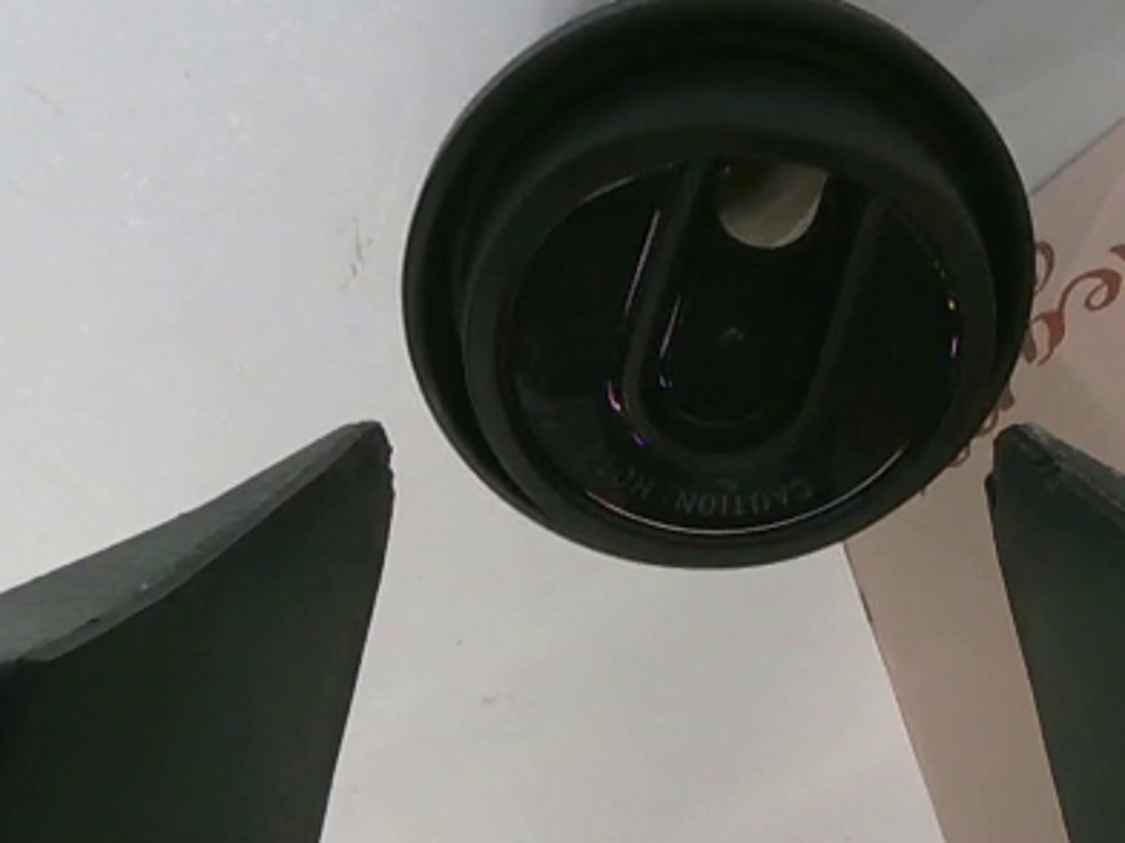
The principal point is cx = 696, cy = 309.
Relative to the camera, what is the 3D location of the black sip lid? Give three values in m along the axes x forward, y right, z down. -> (0.141, 0.003, -0.005)
